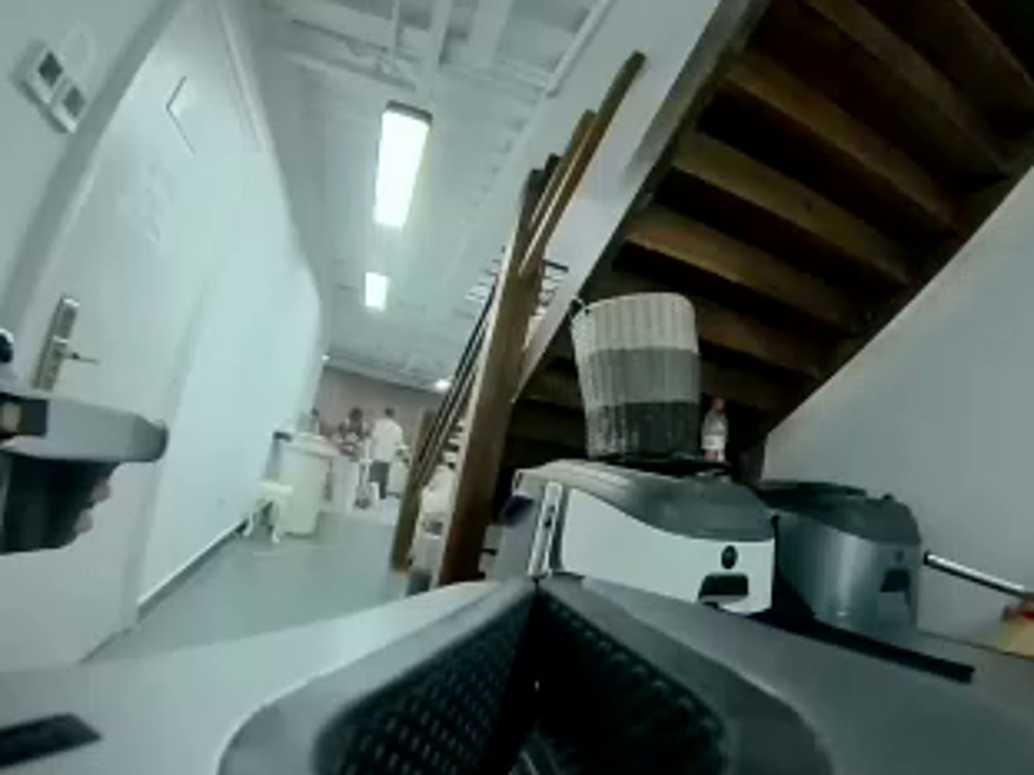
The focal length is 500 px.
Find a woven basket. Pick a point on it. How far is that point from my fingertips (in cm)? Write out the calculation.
Where the fingertips would meet: at (514, 557), depth ≈ 10.7 cm
Woven basket: at (636, 374), depth ≈ 127.7 cm
Forward = object depth - fingertip depth = 127.7 - 10.7 = 117.0 cm
Right of the fingertips ≈ 24.4 cm
Down from the fingertips ≈ 8.0 cm
Total distance = sqrt(forward^2 + right^2 + down^2) = sqrt(117.0^2 + 24.4^2 + 8.0^2) = 119.8 cm
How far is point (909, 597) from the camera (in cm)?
124.7
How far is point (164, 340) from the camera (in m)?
1.501
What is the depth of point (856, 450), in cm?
184.1
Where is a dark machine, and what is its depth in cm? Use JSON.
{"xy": [849, 543], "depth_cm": 125.5}
